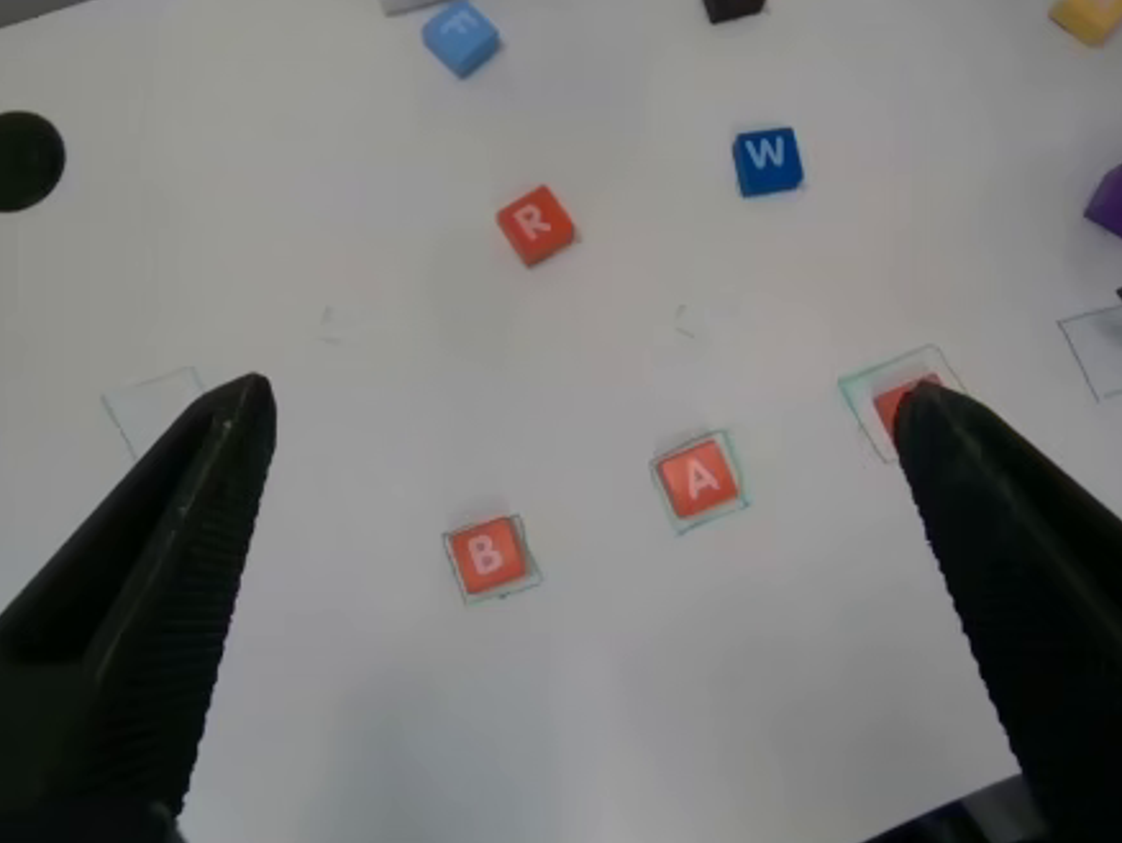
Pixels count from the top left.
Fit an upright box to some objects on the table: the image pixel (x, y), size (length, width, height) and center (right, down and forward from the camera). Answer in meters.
light blue letter cube: [767, 162], [0.034, 0.029, 0.017], [0.109, -0.135, 0.446] m

